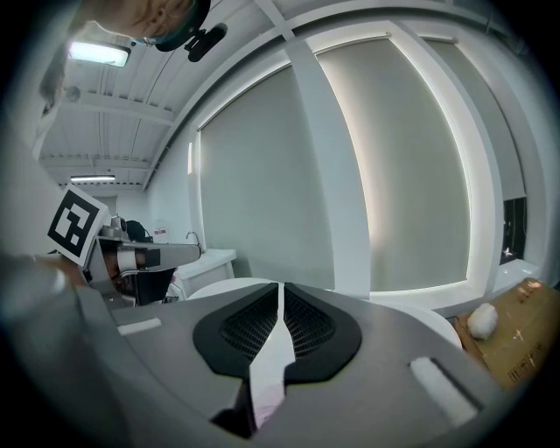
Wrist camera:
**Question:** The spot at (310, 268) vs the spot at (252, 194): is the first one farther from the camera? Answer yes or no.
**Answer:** No.

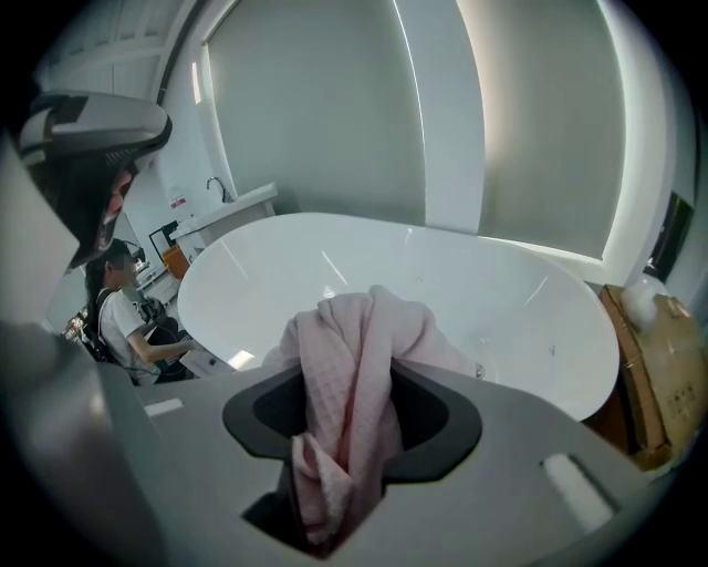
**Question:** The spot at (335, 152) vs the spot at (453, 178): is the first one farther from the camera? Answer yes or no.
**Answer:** Yes.

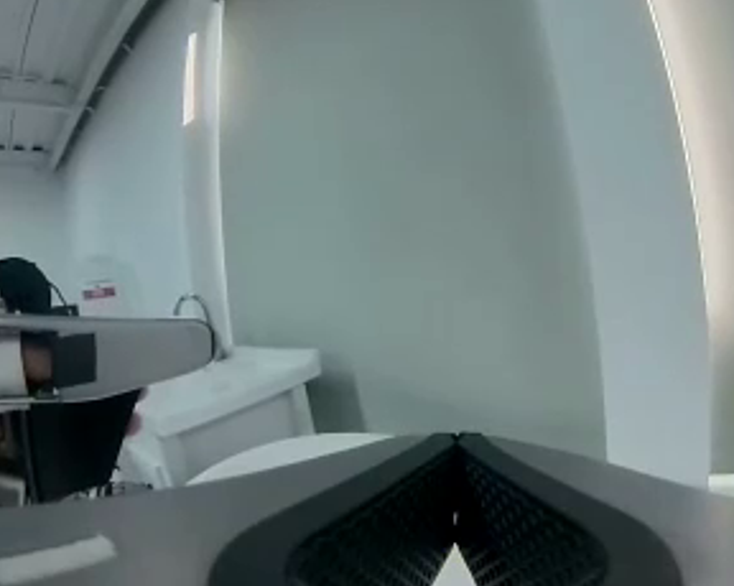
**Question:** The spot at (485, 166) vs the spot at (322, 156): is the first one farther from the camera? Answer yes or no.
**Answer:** No.

